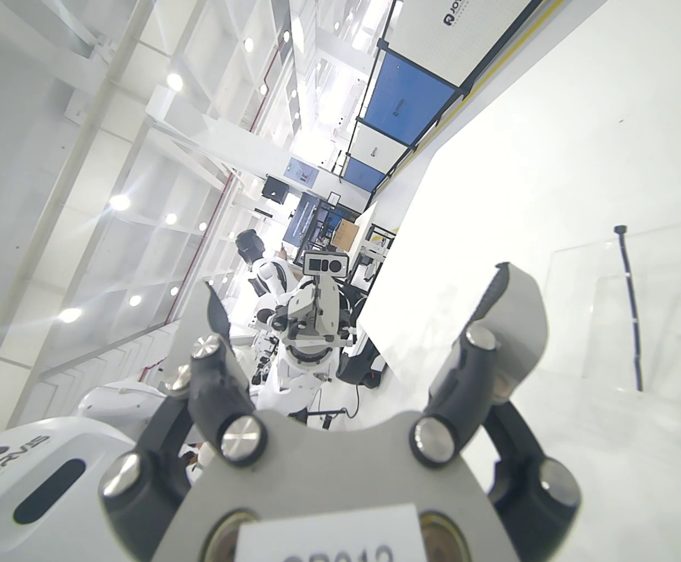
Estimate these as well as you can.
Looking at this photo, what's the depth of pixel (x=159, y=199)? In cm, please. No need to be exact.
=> 486 centimetres
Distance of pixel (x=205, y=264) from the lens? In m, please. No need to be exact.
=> 6.08 metres
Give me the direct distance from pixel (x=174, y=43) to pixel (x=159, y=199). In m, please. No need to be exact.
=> 2.59 metres
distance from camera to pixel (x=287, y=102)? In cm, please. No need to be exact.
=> 553 centimetres
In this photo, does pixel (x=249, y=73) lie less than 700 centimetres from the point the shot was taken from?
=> yes
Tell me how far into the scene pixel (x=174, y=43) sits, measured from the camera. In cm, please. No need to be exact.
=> 387 centimetres
